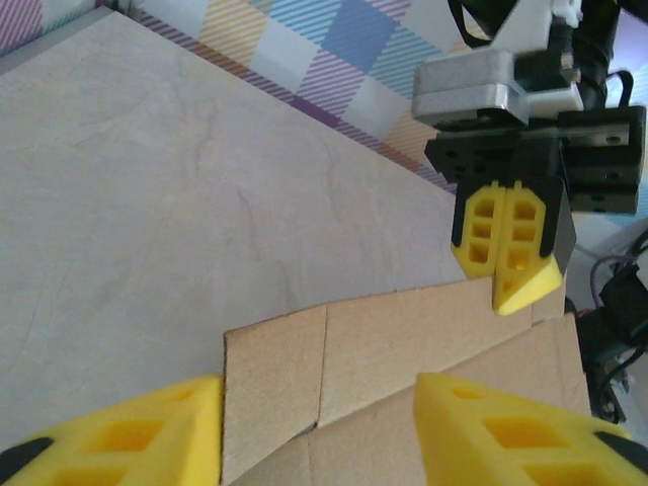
end effector advance needed to reach the cardboard at (368,448): 2.1 centimetres
required lateral move for the cardboard at (368,448): right
the cardboard at (368,448) vertical misalignment, end effector frame: 4.6 centimetres down
